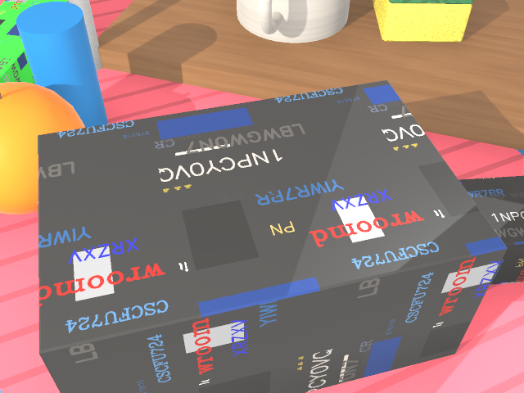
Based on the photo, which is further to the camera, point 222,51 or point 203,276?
point 222,51

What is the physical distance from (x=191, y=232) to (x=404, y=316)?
95 mm

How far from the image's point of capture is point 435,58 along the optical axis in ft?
1.44

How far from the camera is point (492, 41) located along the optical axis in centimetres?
45.5

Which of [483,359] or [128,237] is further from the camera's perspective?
[483,359]

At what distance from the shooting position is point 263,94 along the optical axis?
0.43m

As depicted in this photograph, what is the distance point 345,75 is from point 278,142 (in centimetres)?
17.4

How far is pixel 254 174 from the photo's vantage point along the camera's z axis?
0.830ft

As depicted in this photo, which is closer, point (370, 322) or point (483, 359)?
point (370, 322)

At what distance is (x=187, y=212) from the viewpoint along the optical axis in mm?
237

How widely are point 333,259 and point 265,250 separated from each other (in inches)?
1.03

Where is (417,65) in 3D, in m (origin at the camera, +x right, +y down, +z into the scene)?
(0.116, -0.097, 0.431)

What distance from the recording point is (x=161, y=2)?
49.3cm

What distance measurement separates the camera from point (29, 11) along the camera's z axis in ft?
1.15

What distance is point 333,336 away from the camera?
240 millimetres

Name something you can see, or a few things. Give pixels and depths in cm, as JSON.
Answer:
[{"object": "cylinder", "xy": [63, 56], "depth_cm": 34.6}]

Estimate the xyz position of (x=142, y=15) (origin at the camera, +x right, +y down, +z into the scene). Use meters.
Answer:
(-0.098, -0.148, 0.478)

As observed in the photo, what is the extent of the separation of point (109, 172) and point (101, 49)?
223 millimetres
